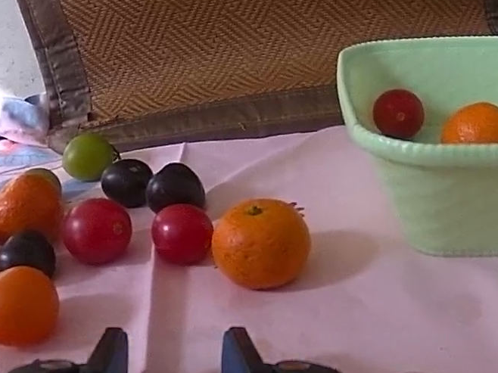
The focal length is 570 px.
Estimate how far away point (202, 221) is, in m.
0.23
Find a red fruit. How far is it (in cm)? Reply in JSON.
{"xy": [98, 229], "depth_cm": 24.0}
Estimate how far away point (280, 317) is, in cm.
19.4
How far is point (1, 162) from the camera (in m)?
0.41
